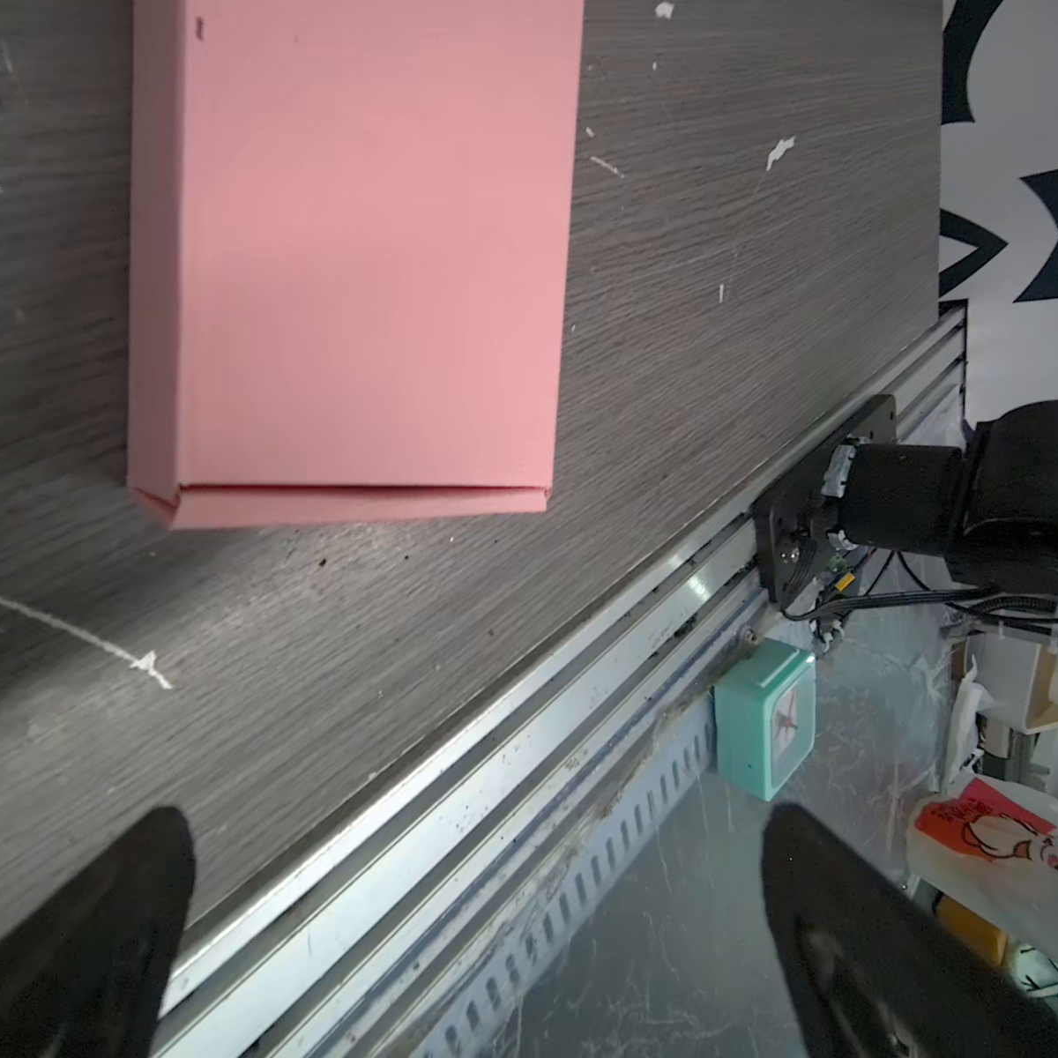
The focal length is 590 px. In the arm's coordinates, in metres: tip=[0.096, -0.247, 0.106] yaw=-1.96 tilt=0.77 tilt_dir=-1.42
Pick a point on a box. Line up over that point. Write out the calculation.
Box: pixel (352, 257)
Spot straight below the gripper: (253, 674)
Error right in the image ~ 0.009 m
Error up in the image ~ 0.098 m
Image right, in the arm's axes = (cos(yaw), sin(yaw)) = (cos(-1.96), sin(-1.96)) = (-0.379, -0.925)
Image up, in the arm's axes = (-sin(yaw), cos(yaw)) = (0.925, -0.379)
Move = error right * image right + error up * image up = 0.009 * (-0.379, -0.925) + 0.098 * (0.925, -0.379) = (0.087, -0.045) m
Goal = tip + move = (0.096, -0.247) + (0.087, -0.045) = (0.183, -0.292) m
Length of the move = sqrt(0.087**2 + (-0.045)**2) = 0.098 m
Lined up to begin with (within 0.02 m)? 0.098 >= 0.02, so no
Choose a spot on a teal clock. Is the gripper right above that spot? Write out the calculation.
Teal clock: pixel (759, 724)
Spot straight below the gripper: (253, 674)
Error right in the image ~ 0.246 m
Error up in the image ~ -0.075 m
Image right, in the arm's axes = (cos(yaw), sin(yaw)) = (cos(-1.96), sin(-1.96)) = (-0.379, -0.925)
Image up, in the arm's axes = (-sin(yaw), cos(yaw)) = (0.925, -0.379)
Move = error right * image right + error up * image up = 0.246 * (-0.379, -0.925) + (-0.075) * (0.925, -0.379) = (-0.163, -0.199) m
Goal = tip + move = (0.096, -0.247) + (-0.163, -0.199) = (-0.067, -0.446) m
Length of the move = sqrt((-0.163)**2 + (-0.199)**2) = 0.257 m
Lined up (within 0.02 m)? 0.257 >= 0.02, so no
